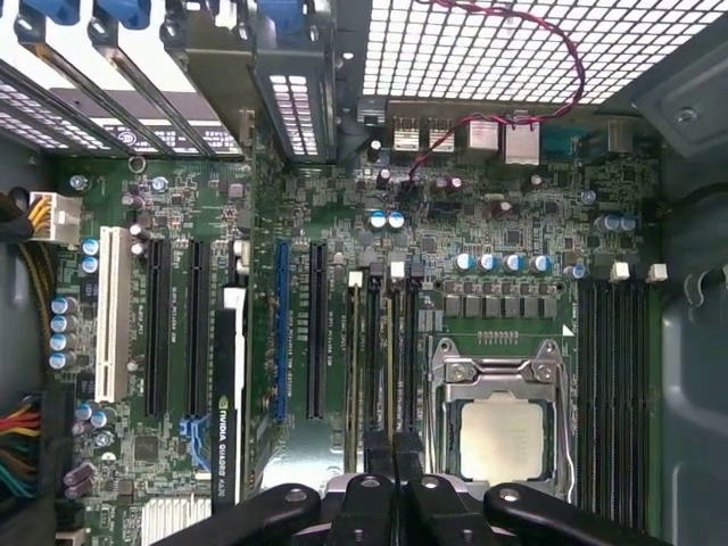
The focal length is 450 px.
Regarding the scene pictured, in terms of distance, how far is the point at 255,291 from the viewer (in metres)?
0.167

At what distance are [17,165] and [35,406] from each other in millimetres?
113

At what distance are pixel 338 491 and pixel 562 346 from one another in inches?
6.71

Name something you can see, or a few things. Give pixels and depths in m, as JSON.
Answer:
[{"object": "processor socket", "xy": [497, 432], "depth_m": 0.230}, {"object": "motherboard", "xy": [511, 243], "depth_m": 0.241}]

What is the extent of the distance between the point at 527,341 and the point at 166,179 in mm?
209

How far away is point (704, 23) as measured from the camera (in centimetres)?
14.5

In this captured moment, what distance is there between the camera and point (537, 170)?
0.244 metres

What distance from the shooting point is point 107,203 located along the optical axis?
23.3 centimetres

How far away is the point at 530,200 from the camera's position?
0.797 ft

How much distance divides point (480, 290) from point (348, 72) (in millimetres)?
127

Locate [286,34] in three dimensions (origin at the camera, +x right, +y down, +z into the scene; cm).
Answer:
(-2.2, -7.0, 12.7)

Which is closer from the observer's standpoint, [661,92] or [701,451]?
[661,92]

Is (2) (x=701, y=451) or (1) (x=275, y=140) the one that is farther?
(2) (x=701, y=451)

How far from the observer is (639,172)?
0.247 metres

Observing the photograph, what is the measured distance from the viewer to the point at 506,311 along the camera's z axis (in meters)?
0.235

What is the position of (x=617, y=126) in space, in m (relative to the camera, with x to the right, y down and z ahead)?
(0.126, -0.076, 0.221)

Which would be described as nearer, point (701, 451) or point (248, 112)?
point (248, 112)

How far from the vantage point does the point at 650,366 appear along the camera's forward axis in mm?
242
